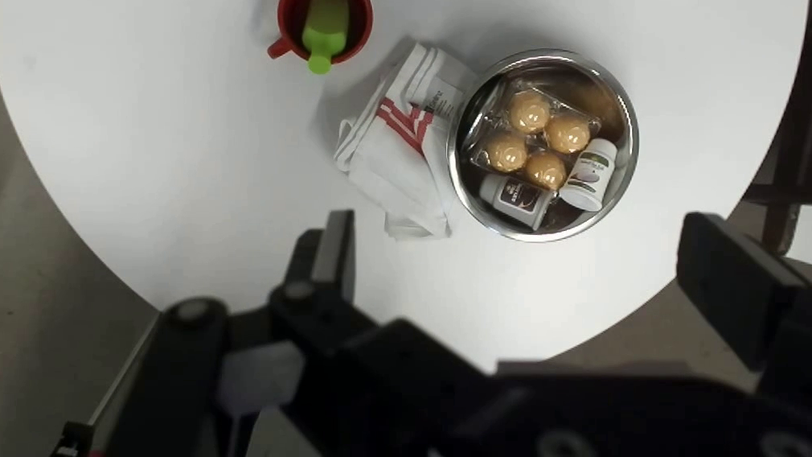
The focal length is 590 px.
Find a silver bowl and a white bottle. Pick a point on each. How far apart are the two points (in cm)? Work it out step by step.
Silver bowl: at (564, 72), depth ≈ 61.1 cm
White bottle: at (582, 192), depth ≈ 58.7 cm
Gap in the image plane ≈ 12.5 cm
Depth gap = 61.1 − 58.7 = 2.4 cm
Distance = √(gap in the image plane² + depth gap²) = √(12.5² + 2.4²) = 12.7 cm
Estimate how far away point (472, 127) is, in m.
0.63
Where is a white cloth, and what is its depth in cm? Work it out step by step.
Pixel: (389, 156)
Edges: (386, 231), (416, 44)
Span in the image = √((416 − 386)² + (231 − 44)²) = 189 px
True span ≈ 21.2 cm
Distance = focal length × true span / span in the image = 590 × 21.2 / 189 = 66.2 cm
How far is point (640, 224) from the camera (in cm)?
71.9
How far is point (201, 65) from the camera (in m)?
0.63
